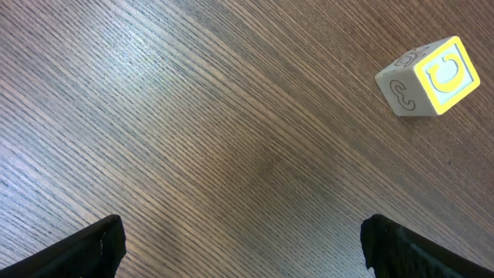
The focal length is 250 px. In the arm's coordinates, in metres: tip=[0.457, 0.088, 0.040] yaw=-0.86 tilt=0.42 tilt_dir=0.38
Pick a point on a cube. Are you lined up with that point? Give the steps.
Cube: pixel (429, 78)
Where the gripper would land: (233, 192)
Offset right in the image ≈ 0.095 m
Offset up in the image ≈ 0.063 m
Image right, in the arm's axes = (cos(yaw), sin(yaw)) = (cos(-0.86), sin(-0.86)) = (0.652, -0.758)
Image up, in the arm's axes = (-sin(yaw), cos(yaw)) = (0.758, 0.652)
Move = offset right × image right + offset up × image up = 0.095 × (0.652, -0.758) + 0.063 × (0.758, 0.652) = (0.110, -0.031) m
Target = tip + move = (0.457, 0.088) + (0.110, -0.031) = (0.567, 0.057) m
Length of the move = √(0.110² + (-0.031)²) = 0.114 m
Lined up (within 0.02 m)? 0.114 ≥ 0.02, so no
